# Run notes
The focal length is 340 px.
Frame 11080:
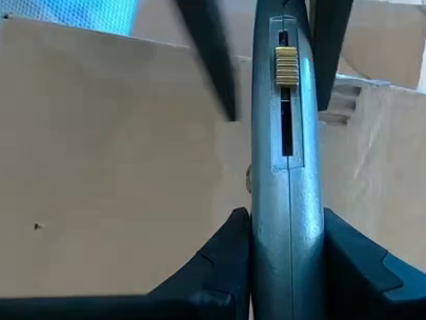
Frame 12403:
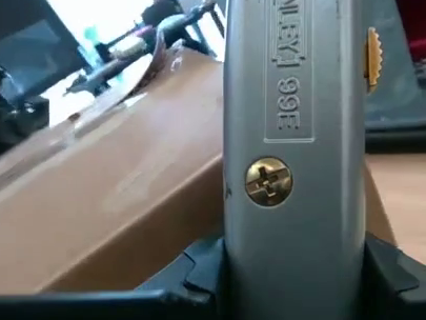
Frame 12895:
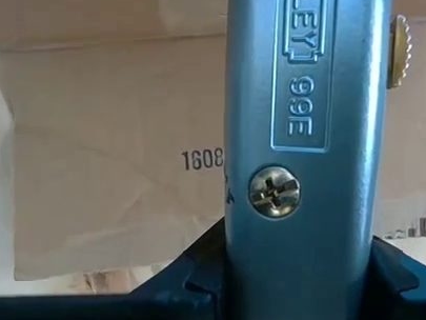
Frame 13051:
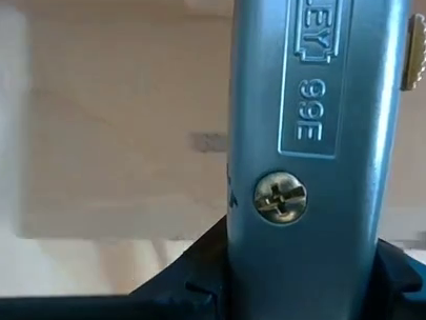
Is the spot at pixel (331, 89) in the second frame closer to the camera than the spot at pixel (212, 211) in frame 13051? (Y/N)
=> Y
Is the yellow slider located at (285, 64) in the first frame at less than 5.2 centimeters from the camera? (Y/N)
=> N
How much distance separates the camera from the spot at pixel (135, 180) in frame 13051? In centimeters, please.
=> about 23.5 centimeters
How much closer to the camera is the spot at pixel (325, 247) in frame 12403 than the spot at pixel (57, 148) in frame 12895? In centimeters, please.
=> 15.4 centimeters
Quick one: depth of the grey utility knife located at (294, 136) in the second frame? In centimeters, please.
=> about 7.1 centimeters
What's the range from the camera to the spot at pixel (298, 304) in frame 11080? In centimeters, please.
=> about 7.4 centimeters
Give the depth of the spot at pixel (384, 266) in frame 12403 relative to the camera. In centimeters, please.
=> about 6.3 centimeters
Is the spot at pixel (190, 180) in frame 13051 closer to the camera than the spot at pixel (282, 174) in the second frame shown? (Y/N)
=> N
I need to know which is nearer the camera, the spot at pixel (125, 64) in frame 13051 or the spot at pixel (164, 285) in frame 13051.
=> the spot at pixel (164, 285) in frame 13051
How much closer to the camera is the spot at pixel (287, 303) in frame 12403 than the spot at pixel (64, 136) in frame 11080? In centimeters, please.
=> 9.4 centimeters
